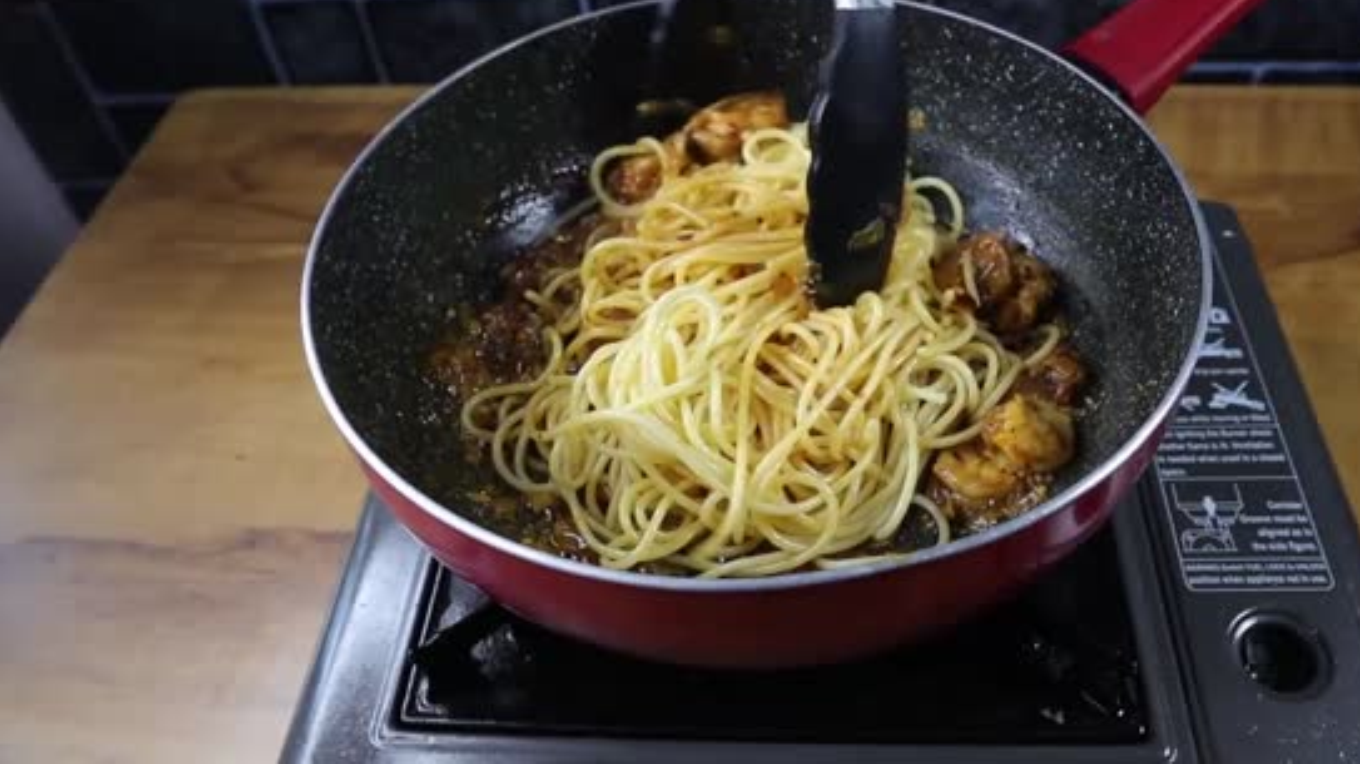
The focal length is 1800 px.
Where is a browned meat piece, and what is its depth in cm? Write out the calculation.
Position in the image: (1003, 462)
Edges: (945, 512), (1065, 412)
Span in pixels = √((1065 - 945)² + (512 - 412)²) = 156 px
Real span ≈ 5.3 cm
Distance = focal length × real span / span in pixels = 1800 × 5.3 / 156 = 61.2 cm
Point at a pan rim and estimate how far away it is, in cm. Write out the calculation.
Position in the image: (782, 579)
Edges: (309, 361), (1203, 331)
Span in pixels = √((1203 - 309)² + (361 - 331)²) = 895 px
Real span ≈ 25.7 cm
Distance = focal length × real span / span in pixels = 1800 × 25.7 / 895 = 51.7 cm
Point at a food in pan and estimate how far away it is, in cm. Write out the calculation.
Position in the image: (752, 374)
Edges: (432, 359), (1083, 379)
Span in pixels = √((1083 - 432)² + (379 - 359)²) = 651 px
Real span ≈ 23.6 cm
Distance = focal length × real span / span in pixels = 1800 × 23.6 / 651 = 65.3 cm
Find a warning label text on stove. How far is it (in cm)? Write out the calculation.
Position in the image: (1236, 474)
Edges: (1215, 269), (1256, 587)
Span in pixels = √((1256 - 1215)² + (587 - 269)²) = 321 px
Real span ≈ 10.9 cm
Distance = focal length × real span / span in pixels = 1800 × 10.9 / 321 = 61.1 cm
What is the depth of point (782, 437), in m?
0.640
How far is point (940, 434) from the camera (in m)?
0.637
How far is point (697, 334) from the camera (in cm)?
67.2
